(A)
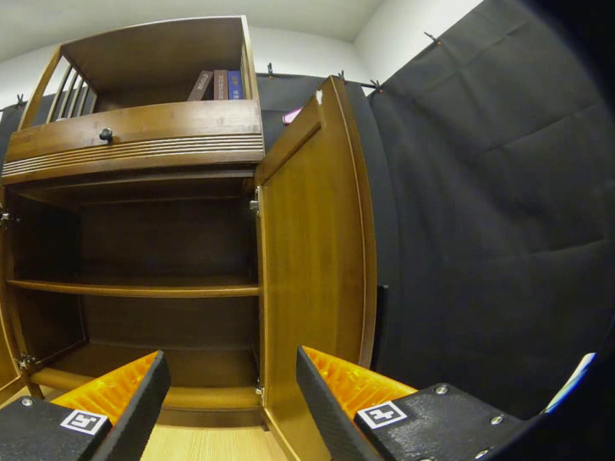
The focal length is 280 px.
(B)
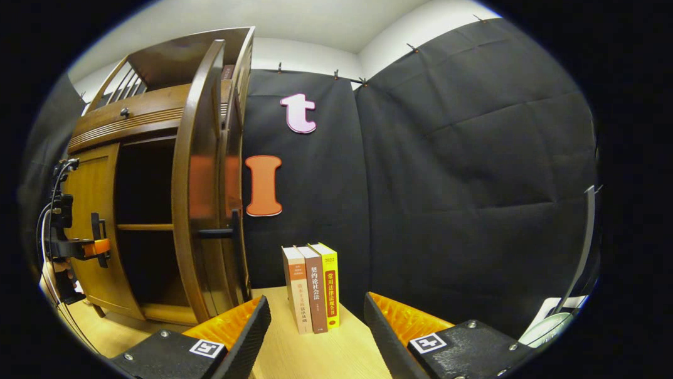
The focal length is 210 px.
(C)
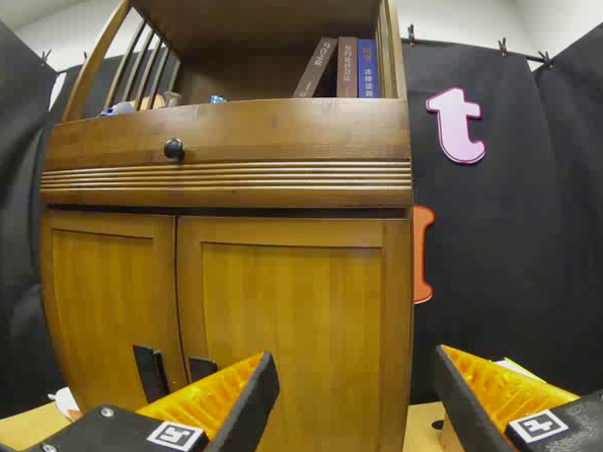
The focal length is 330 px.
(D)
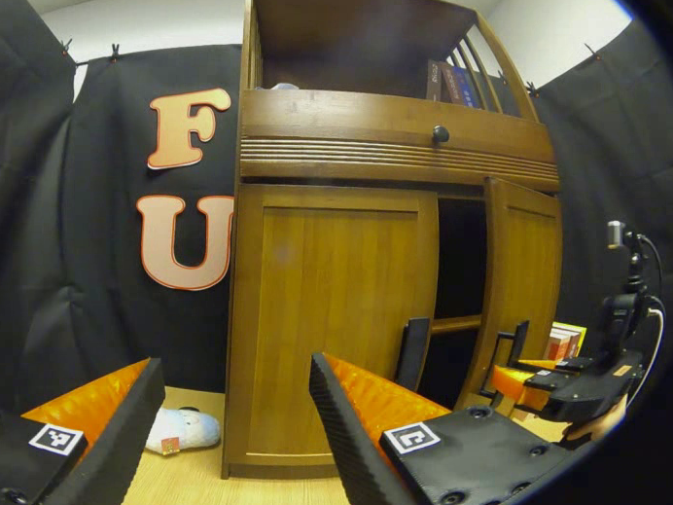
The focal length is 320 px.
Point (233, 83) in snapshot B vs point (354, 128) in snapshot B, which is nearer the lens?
point (233, 83) in snapshot B

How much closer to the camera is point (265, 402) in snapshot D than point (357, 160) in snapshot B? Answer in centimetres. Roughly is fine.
73

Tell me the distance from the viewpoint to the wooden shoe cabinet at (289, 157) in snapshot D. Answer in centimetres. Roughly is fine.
37

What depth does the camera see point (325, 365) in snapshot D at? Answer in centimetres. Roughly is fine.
14

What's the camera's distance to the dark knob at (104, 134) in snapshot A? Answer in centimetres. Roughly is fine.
35

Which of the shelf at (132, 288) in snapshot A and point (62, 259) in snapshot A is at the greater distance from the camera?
point (62, 259) in snapshot A

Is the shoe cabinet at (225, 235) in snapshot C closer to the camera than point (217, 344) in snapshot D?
Yep

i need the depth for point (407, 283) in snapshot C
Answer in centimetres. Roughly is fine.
35

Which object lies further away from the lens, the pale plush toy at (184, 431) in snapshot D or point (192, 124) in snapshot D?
point (192, 124) in snapshot D

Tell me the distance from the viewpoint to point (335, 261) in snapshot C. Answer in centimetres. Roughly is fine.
37

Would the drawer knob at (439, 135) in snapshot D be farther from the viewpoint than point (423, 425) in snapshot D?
Yep

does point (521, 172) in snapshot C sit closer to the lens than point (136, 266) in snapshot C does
Nope

